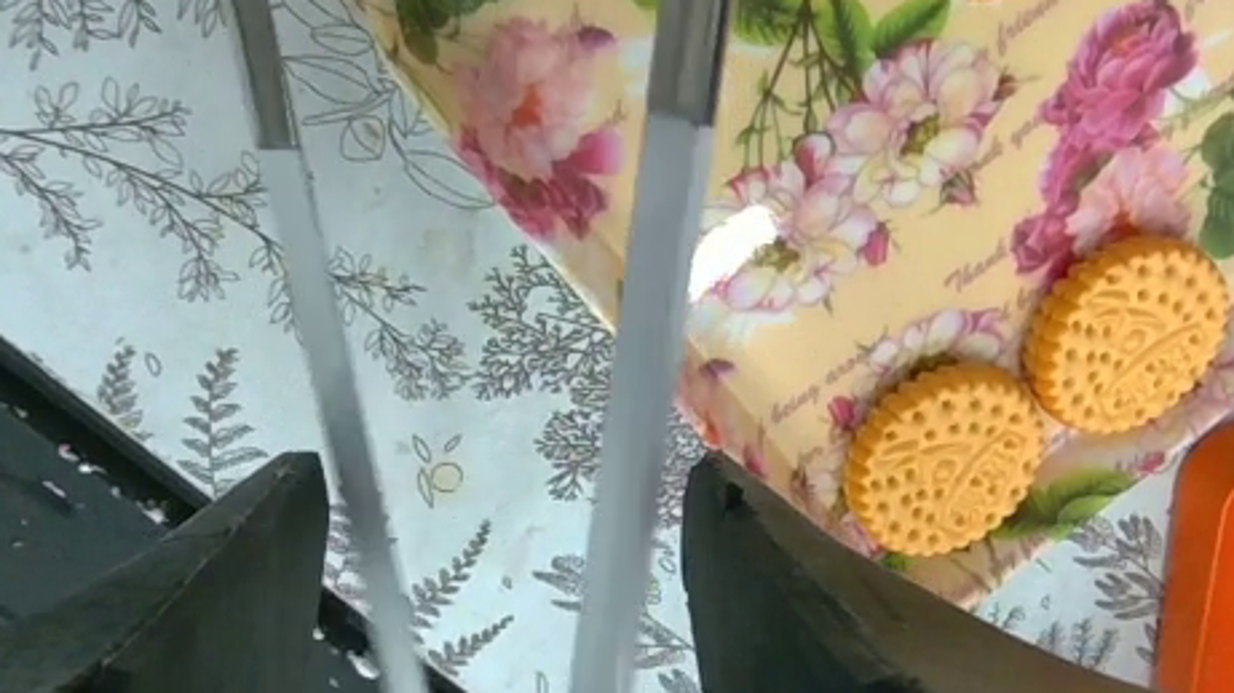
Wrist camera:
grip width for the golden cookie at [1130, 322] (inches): 2
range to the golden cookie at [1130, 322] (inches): 10
